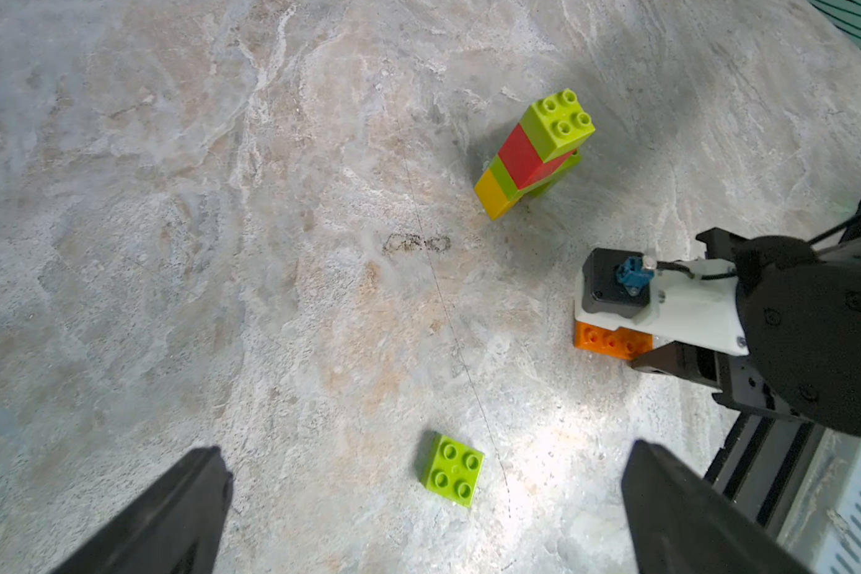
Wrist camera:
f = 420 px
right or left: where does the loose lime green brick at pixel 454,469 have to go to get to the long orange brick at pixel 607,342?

right

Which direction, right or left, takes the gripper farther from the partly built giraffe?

left

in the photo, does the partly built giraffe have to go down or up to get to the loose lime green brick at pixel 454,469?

down

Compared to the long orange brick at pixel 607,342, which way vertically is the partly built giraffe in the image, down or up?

up

